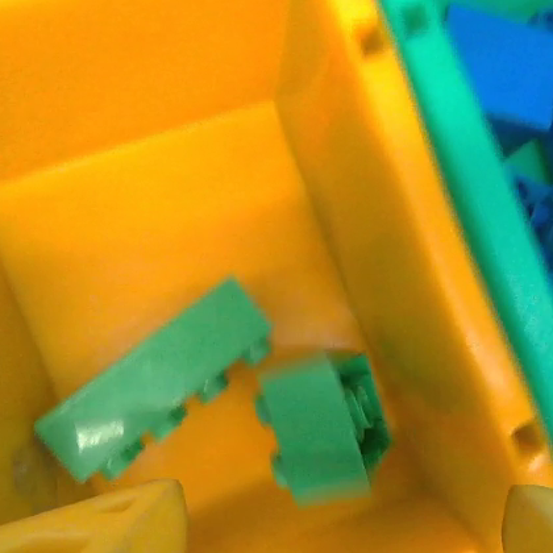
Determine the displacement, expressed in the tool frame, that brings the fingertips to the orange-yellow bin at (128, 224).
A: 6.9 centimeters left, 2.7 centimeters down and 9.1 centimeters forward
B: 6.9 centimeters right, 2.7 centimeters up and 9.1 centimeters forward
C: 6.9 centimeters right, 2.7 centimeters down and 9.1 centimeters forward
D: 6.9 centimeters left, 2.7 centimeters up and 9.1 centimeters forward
D
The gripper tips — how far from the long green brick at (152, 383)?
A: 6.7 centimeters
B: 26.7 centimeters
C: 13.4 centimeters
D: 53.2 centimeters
A
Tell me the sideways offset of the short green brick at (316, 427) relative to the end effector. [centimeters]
0.8 centimeters left
